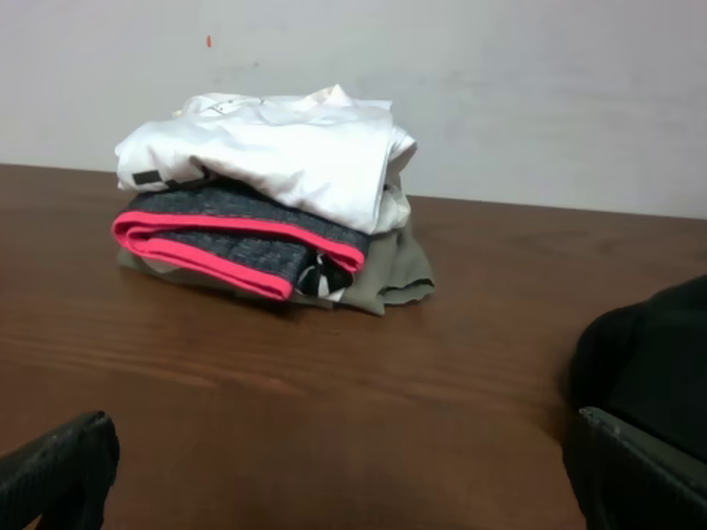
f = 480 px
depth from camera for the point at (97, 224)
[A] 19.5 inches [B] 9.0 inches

[A]

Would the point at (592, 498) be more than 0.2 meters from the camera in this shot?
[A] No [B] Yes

[A]

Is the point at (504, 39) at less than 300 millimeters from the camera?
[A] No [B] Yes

[A]

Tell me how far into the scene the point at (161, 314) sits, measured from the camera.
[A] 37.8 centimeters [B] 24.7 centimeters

[A]

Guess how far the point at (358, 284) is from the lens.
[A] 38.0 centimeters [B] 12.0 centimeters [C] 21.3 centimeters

[A]

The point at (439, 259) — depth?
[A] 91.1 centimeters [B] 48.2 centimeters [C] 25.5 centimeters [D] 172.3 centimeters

[B]

